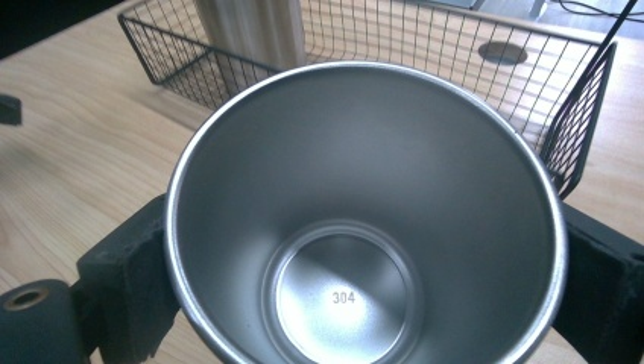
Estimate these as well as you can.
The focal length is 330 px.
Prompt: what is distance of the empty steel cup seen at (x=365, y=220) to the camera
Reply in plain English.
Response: From where the picture was taken, the empty steel cup seen at (x=365, y=220) is about 4.4 in away.

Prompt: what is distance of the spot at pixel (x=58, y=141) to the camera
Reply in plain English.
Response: From where the picture was taken, the spot at pixel (x=58, y=141) is about 12.6 in away.

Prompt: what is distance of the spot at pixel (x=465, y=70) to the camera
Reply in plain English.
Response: From where the picture was taken, the spot at pixel (x=465, y=70) is about 13.4 in away.

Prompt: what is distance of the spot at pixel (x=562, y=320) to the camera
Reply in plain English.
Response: From where the picture was taken, the spot at pixel (x=562, y=320) is about 2.8 in away.

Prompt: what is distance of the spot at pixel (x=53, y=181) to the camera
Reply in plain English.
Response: From where the picture was taken, the spot at pixel (x=53, y=181) is about 11.3 in away.

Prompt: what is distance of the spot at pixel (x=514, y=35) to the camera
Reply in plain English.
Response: From where the picture was taken, the spot at pixel (x=514, y=35) is about 14.9 in away.

